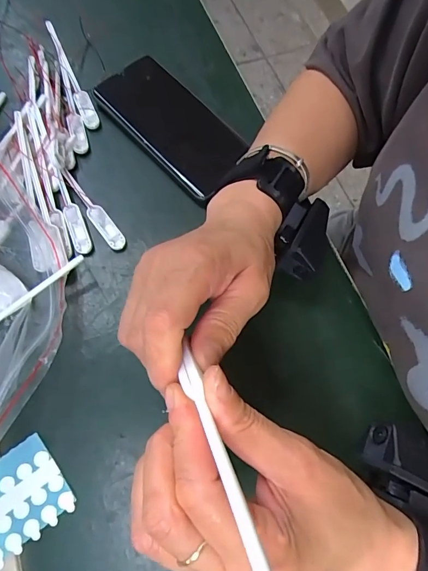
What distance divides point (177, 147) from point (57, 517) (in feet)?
1.01

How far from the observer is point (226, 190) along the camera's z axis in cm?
28.4

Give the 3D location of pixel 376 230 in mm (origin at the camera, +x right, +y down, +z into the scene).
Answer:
(118, -40, 287)

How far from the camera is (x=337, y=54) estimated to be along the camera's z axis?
32.2cm

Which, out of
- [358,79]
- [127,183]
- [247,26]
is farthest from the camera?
[247,26]

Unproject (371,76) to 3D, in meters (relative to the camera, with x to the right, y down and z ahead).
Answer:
(0.121, -0.160, 0.303)

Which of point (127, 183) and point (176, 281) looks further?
point (127, 183)

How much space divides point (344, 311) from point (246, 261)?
145 mm

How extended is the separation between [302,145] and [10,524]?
35.6cm

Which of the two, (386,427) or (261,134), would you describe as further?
(261,134)

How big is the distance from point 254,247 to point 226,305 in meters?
0.04

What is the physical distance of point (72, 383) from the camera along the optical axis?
296 mm

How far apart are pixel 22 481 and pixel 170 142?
0.29 meters

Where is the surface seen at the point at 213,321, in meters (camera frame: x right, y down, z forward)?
(0.000, 0.018, 0.201)

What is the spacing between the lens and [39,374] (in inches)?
10.36

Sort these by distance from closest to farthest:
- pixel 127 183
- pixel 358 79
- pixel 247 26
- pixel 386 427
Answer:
pixel 386 427, pixel 358 79, pixel 127 183, pixel 247 26

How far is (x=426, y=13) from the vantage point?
0.24 metres

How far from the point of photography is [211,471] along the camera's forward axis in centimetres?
15.3

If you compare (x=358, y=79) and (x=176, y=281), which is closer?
(x=176, y=281)

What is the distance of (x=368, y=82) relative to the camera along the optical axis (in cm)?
30.9

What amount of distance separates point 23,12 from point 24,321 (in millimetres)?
353

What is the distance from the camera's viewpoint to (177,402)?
172 mm

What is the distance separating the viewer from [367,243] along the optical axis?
30.1 cm
